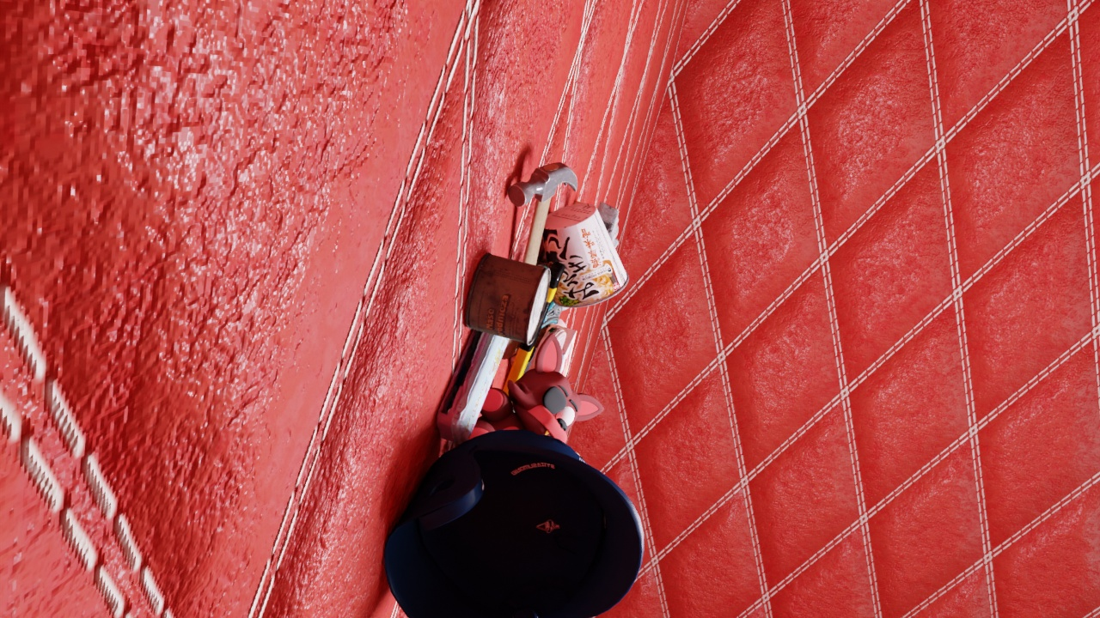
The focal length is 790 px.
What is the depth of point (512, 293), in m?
0.86
